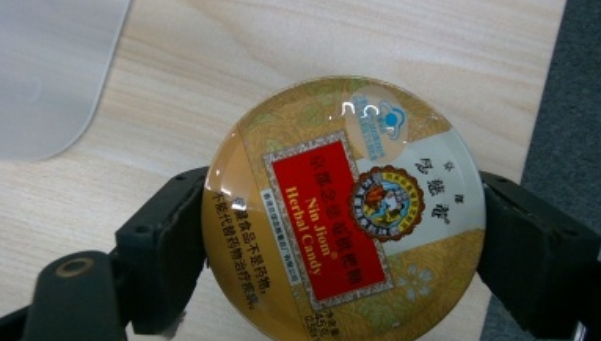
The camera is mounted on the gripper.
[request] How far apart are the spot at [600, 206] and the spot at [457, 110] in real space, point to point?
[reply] 33.5 inches
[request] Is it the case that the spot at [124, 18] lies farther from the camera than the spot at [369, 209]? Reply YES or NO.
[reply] YES
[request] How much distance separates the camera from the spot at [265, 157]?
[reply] 3.1 inches
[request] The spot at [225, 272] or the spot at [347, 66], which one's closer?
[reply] The spot at [225, 272]
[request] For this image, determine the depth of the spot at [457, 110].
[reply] 5.1 inches
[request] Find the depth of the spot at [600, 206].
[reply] 28.8 inches
